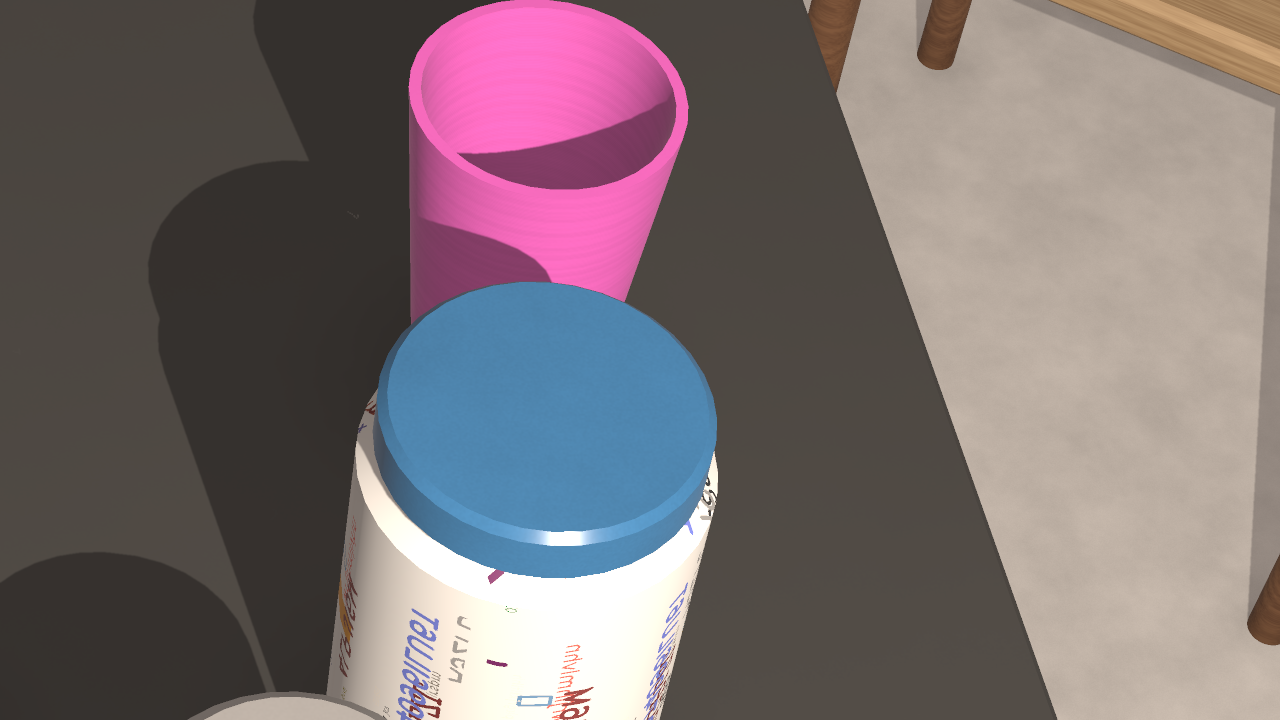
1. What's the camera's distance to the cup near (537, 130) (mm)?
821 mm
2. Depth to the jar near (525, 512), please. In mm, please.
640 mm
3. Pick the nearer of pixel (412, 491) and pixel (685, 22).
pixel (412, 491)
